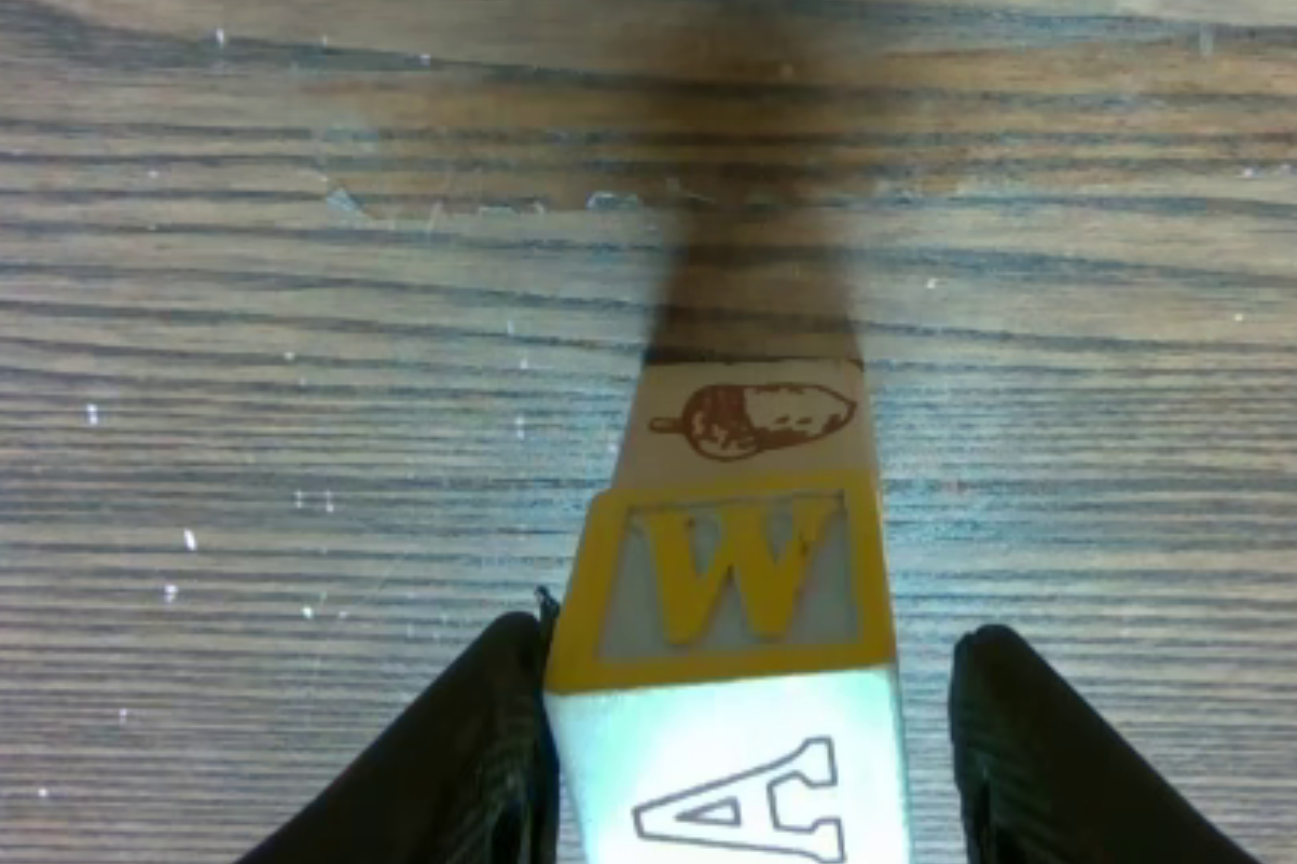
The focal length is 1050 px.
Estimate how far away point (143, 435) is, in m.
0.146
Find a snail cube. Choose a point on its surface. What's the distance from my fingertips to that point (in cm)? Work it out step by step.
Where the fingertips would meet: at (781, 675), depth: about 9.5 cm
Snail cube: at (722, 681), depth: about 8.2 cm
Ahead = object depth - fingertip depth = 8.2 - 9.5 = -1.3 cm
Right of the fingertips: about -0.5 cm
Down from the fingertips: about -0.4 cm
Total distance = sqrt(ahead^2 + right^2 + down^2) = sqrt((-1.3)^2 + (-0.5)^2 + (-0.4)^2) = 1.4 cm
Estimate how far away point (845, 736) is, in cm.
8.4
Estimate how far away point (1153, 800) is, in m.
0.064
